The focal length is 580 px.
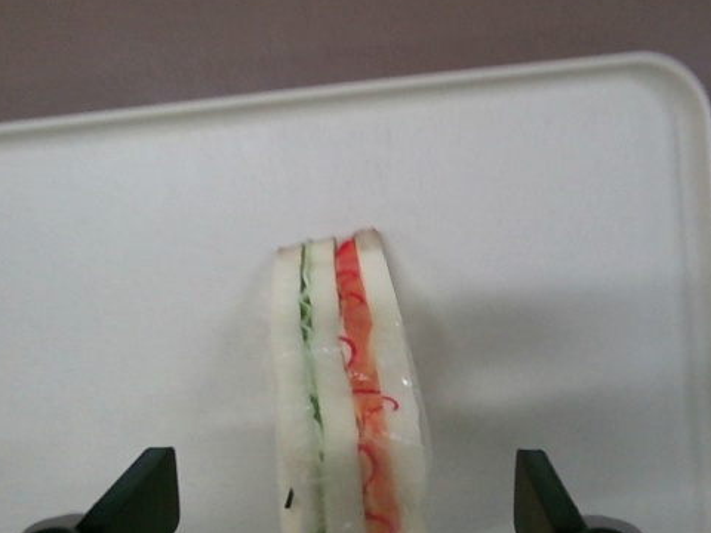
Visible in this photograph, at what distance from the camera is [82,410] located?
268mm

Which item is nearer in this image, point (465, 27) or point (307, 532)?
point (307, 532)

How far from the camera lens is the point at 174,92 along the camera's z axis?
0.850 feet

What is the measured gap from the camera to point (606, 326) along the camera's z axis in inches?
10.47

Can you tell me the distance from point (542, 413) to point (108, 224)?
21.8 cm

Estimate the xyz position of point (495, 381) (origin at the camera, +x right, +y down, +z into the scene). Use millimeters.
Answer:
(66, 54, 268)

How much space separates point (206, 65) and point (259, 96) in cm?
2.8

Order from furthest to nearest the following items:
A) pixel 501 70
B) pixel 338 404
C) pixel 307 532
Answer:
pixel 501 70
pixel 338 404
pixel 307 532

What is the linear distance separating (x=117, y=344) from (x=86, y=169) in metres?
0.079

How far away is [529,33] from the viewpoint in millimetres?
257

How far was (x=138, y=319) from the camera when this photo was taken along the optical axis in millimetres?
265

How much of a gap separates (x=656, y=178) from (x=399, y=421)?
0.555ft

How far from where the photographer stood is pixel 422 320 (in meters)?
0.266

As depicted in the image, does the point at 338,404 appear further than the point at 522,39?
No

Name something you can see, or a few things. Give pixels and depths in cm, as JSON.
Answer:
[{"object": "sandwich", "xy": [351, 422], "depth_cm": 20.1}, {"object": "tray", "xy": [92, 250], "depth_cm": 26.3}]

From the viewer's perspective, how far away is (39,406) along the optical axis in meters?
0.268

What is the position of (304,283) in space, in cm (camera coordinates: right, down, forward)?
(-2.2, 0.7, 25.0)

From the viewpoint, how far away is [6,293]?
0.865 feet
